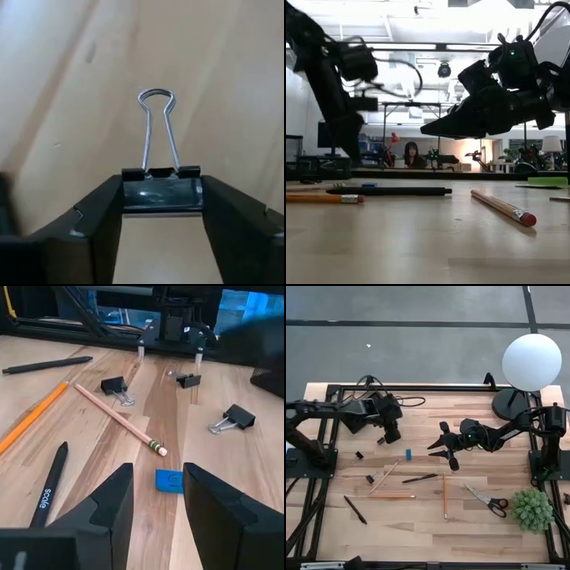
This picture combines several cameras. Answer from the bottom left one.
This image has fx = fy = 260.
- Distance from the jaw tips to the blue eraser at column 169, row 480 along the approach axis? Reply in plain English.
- The approach-axis offset between the TCP and the blue eraser at column 169, row 480 is 0.093 m.
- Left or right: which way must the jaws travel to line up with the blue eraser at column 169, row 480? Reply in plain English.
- Measured against the claw, the blue eraser at column 169, row 480 lies right.
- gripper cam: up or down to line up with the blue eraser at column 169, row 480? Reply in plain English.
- For the jaws to point directly at the blue eraser at column 169, row 480, the camera frame direction is down.
